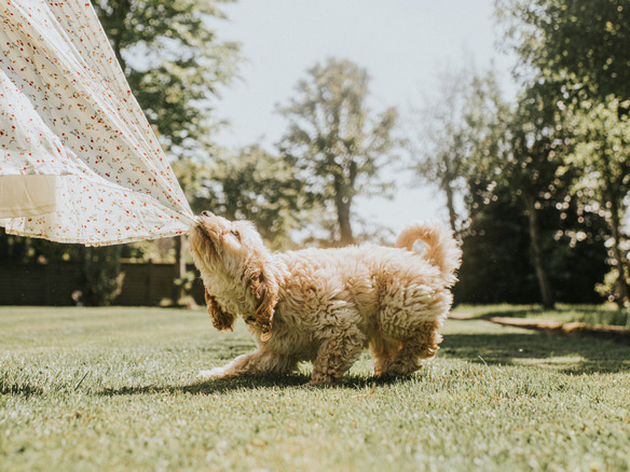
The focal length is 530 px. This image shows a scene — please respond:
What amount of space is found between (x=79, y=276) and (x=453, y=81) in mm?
19893

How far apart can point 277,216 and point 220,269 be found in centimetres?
3247

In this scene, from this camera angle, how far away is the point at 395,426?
195 cm

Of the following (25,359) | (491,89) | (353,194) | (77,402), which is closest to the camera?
(77,402)

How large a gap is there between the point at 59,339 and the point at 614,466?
18.5 feet

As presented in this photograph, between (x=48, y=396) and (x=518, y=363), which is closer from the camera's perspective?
(x=48, y=396)

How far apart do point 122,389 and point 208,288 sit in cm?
84

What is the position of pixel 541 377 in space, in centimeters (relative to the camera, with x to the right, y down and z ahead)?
(139, 87, 331)

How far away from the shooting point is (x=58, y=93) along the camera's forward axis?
2480 mm

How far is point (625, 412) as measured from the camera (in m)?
2.27

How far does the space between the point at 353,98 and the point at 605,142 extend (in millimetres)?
22189

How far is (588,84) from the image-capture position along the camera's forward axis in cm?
1021

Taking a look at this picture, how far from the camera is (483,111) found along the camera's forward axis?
21.3m

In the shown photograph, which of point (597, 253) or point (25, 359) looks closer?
point (25, 359)

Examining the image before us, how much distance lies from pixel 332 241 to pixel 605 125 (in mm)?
23236

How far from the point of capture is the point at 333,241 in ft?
120

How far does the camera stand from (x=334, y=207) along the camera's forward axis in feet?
119

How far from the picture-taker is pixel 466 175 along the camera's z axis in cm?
2614

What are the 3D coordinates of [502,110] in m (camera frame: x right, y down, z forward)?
(6.02, -4.05, 17.29)

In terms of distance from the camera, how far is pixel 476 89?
25.0 meters

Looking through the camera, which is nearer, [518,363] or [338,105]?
[518,363]

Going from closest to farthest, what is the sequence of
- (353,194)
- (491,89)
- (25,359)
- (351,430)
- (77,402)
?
(351,430) < (77,402) < (25,359) < (491,89) < (353,194)

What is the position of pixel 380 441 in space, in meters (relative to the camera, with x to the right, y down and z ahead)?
(0.21, 0.66, 1.72)
